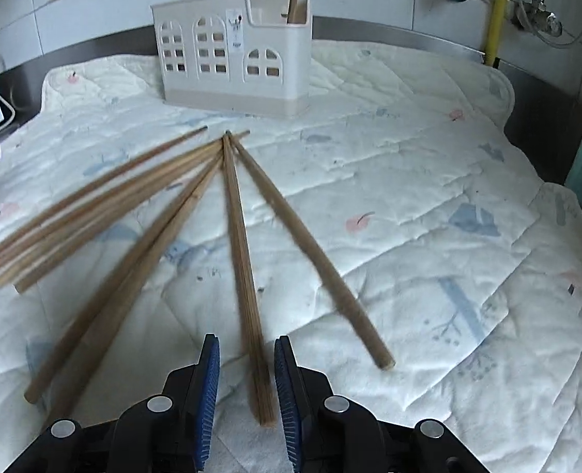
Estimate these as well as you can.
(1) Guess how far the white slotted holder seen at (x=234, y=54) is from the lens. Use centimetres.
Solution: 30.0
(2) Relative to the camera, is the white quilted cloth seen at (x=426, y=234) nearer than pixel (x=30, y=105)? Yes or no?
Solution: Yes
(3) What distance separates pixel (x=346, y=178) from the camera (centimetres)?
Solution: 24.1
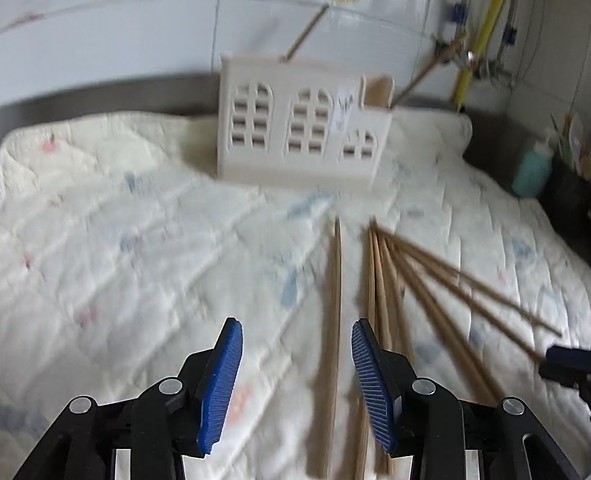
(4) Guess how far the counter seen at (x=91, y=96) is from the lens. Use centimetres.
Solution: 29.8
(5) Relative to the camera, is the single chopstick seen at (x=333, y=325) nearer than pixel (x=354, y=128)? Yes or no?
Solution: Yes
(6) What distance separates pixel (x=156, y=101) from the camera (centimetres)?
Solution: 33.7
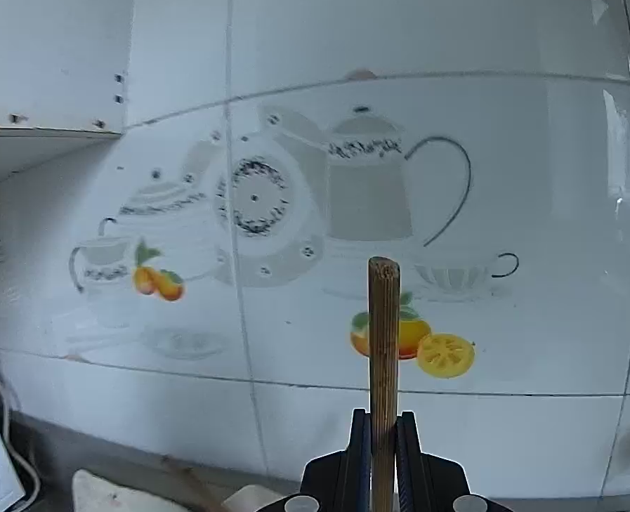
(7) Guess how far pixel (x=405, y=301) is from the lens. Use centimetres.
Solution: 32.7
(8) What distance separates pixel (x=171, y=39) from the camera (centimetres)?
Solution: 36.8
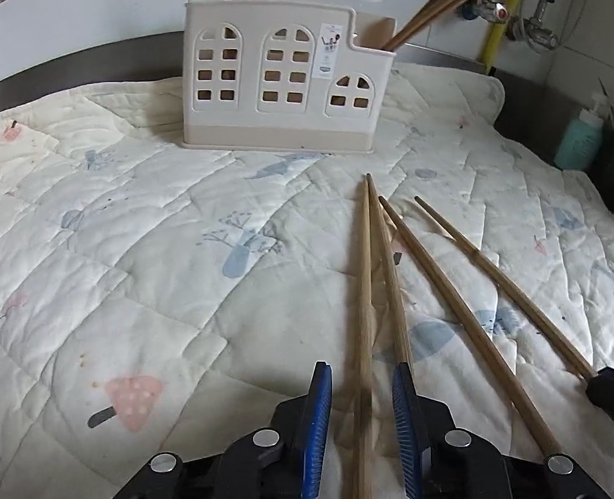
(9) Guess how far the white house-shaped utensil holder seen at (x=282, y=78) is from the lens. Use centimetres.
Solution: 27.5
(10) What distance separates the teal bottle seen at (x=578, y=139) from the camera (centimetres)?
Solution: 40.8
